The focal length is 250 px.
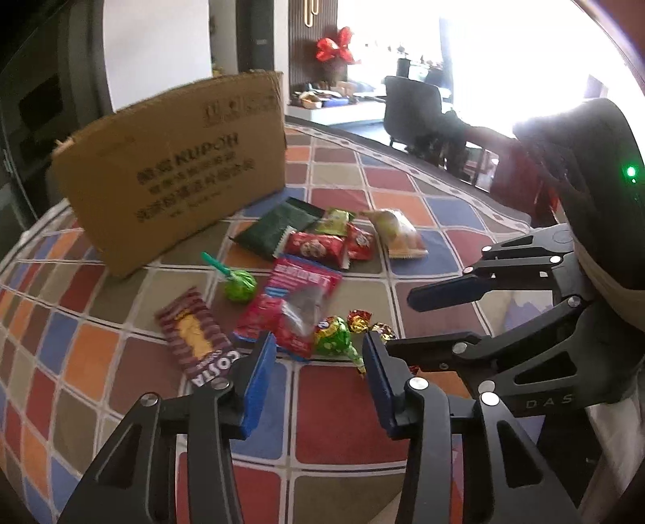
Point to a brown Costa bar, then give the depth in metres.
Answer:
(196, 337), 0.158 metres

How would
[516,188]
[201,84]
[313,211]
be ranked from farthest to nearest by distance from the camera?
[516,188] → [313,211] → [201,84]

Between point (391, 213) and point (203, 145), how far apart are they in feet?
0.608

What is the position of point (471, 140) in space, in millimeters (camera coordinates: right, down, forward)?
(396, -348, 488)

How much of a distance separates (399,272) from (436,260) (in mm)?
45

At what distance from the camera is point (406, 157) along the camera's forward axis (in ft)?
1.270

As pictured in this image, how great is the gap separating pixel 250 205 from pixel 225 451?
0.264 metres

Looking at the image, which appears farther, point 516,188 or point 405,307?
point 516,188

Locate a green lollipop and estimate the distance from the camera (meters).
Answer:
(240, 284), 0.174 meters

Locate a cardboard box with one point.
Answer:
(169, 169)

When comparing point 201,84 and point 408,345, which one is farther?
point 201,84

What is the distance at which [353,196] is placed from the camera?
291mm

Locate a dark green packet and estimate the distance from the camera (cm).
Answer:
[278,232], 22.9 cm

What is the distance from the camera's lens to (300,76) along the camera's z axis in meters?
1.980

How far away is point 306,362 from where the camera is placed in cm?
15.9

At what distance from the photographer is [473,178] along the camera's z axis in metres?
0.541

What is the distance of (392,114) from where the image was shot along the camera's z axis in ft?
3.936

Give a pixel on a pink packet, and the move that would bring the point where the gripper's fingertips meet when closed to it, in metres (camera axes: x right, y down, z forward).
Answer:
(290, 306), offset (-0.019, -0.012, 0.039)

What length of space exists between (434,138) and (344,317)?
2.019 feet

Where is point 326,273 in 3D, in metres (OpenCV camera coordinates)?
(0.005, -0.001, 0.194)

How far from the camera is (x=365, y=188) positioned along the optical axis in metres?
0.305

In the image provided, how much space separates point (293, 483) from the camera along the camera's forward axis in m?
0.105
